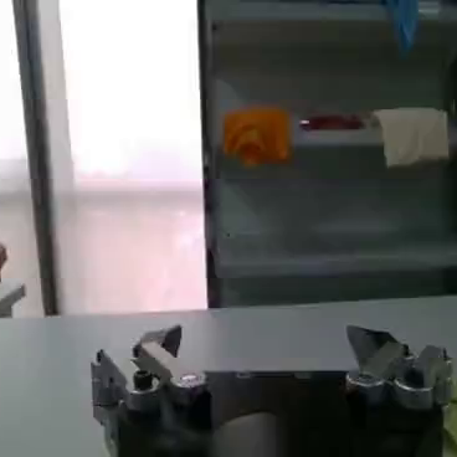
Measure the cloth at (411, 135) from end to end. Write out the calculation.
True span ≈ 19.5 cm
Edge pixels: (382, 138), (448, 133)
Span in pixels = √((448 - 382)² + (138 - 133)²) = 66 px
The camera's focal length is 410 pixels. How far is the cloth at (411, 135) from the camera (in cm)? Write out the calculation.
Distance = focal length × true span / span in pixels = 410 × 19.5 / 66 = 121.1 cm
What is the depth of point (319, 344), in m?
0.488
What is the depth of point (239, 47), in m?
1.387
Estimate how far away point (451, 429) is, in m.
0.323
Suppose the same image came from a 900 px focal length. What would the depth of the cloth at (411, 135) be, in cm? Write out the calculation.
Distance = focal length × true span / span in pixels = 900 × 19.5 / 66 = 265.9 cm
